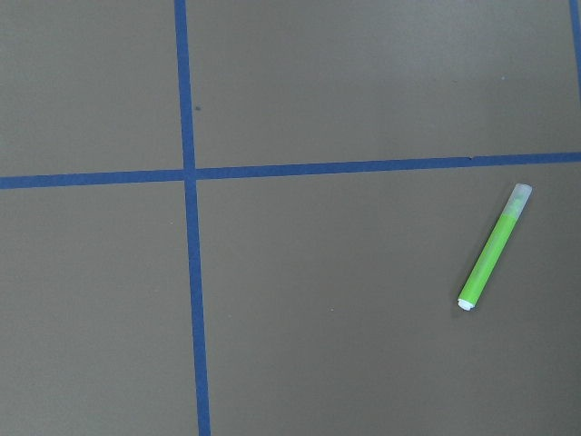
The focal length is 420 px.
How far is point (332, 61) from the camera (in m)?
0.399
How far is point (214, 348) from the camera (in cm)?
36.7
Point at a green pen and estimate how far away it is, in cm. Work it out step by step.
Pixel: (470, 292)
Edges: (463, 308), (525, 184)
Span in pixels = sqrt((525 - 463)^2 + (308 - 184)^2) = 139 px
Actual span ≈ 13.7 cm
Depth = focal length * actual span / span in pixels = 420 * 13.7 / 139 = 41.4 cm
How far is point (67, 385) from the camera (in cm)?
34.9
